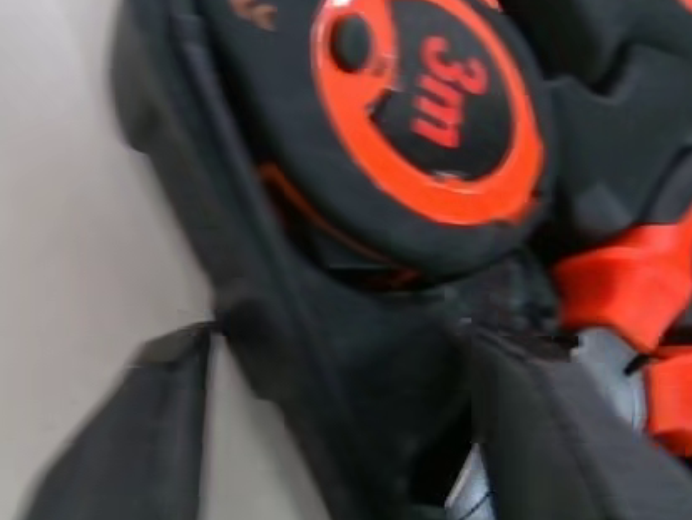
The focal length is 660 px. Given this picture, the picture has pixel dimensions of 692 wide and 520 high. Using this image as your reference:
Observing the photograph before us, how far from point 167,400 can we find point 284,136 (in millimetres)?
39

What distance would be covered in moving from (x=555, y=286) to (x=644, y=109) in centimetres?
4.1

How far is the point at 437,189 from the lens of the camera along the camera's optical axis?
10.5 centimetres

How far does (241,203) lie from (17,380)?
0.147 ft

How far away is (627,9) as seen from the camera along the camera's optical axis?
0.470 ft

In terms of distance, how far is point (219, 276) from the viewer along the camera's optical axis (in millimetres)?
99

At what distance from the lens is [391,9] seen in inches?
4.32

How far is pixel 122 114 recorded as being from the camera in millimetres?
107

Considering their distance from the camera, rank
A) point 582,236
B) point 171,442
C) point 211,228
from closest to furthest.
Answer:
point 171,442 → point 211,228 → point 582,236

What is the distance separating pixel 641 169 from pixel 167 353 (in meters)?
0.10

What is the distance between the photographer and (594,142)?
5.21 inches

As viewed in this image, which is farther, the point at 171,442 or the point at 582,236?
the point at 582,236

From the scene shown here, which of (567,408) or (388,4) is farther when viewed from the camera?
(388,4)

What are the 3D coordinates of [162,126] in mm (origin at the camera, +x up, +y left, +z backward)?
(18, 25, -91)

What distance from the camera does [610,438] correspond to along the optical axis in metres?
0.07

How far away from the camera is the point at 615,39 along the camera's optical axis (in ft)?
0.46

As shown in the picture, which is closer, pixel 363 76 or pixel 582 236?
pixel 363 76

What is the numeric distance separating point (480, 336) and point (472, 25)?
0.05 metres

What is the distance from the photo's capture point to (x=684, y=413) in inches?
4.93

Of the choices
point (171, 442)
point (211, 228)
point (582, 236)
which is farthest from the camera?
point (582, 236)

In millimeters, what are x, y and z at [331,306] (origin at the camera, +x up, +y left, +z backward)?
(-7, 2, -97)

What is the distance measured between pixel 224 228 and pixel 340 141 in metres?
0.02

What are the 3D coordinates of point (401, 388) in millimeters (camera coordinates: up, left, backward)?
(-20, -9, -103)
